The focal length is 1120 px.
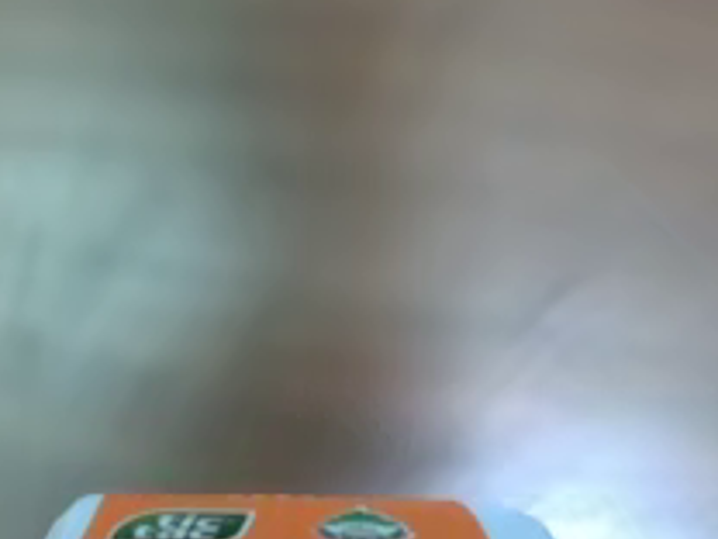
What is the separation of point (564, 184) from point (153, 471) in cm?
7.6

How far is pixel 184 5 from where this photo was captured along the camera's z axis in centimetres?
16.5

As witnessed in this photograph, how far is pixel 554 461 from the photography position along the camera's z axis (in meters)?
0.174

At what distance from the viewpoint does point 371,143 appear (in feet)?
0.555

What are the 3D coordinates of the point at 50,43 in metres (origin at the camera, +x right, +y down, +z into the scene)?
(-0.046, -0.033, 0.164)

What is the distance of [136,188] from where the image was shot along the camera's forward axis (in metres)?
0.166

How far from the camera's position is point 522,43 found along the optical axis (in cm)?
17.0

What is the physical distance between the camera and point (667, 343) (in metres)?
0.175

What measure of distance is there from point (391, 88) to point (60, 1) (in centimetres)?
5.0

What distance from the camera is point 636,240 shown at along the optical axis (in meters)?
0.174

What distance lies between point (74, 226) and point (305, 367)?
4.1 centimetres

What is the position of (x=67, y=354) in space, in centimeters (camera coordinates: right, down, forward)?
(-4.4, 1.3, 16.6)

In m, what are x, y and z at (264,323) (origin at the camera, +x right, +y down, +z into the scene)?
(-0.015, 0.008, 0.169)

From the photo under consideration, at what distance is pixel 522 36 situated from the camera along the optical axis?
170mm

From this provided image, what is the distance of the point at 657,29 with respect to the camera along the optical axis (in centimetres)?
17.2

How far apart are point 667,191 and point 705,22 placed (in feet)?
0.083

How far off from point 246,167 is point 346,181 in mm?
15
